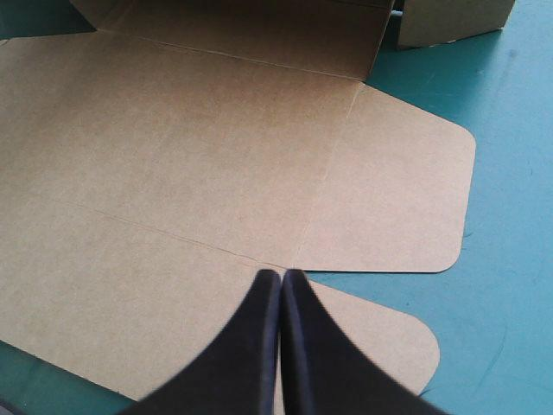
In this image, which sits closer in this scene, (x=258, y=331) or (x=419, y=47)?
(x=258, y=331)

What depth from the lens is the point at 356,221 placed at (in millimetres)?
292

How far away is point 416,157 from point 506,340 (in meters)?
0.133

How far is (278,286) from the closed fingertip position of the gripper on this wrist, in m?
0.018

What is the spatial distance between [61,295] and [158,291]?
6.3 centimetres

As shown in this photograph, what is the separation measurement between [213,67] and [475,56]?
0.226 m

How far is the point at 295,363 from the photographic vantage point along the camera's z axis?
7.6 cm

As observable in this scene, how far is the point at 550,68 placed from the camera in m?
0.354

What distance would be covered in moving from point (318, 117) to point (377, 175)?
0.071m

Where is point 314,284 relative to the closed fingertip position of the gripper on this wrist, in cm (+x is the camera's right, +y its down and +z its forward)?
(2.4, 3.0, 15.0)

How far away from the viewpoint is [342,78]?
1.201ft

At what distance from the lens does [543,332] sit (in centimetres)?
24.8

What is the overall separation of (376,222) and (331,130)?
86 millimetres

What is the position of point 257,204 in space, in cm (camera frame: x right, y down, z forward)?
(-1.3, 1.2, 30.5)

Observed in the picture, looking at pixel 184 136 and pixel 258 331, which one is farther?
pixel 184 136

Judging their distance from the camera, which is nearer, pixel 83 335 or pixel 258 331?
pixel 258 331

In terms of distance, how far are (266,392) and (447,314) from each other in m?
0.222

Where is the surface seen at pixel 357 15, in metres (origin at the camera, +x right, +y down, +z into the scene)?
(0.078, -0.163, 0.407)

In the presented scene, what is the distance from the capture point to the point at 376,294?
0.266 meters

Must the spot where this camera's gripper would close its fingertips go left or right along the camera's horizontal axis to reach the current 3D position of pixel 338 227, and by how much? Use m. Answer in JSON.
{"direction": "right", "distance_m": 0.042}

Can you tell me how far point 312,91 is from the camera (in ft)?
1.180

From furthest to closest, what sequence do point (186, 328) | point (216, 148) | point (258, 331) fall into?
point (216, 148)
point (186, 328)
point (258, 331)

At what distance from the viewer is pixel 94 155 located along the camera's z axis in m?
0.338

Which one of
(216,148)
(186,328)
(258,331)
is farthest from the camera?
(216,148)

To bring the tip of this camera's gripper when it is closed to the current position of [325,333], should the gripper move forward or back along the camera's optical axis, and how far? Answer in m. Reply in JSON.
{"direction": "back", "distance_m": 0.037}

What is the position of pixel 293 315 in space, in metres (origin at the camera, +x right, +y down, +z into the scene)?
(0.004, 0.028, 0.092)

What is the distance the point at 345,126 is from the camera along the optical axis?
33.7 centimetres
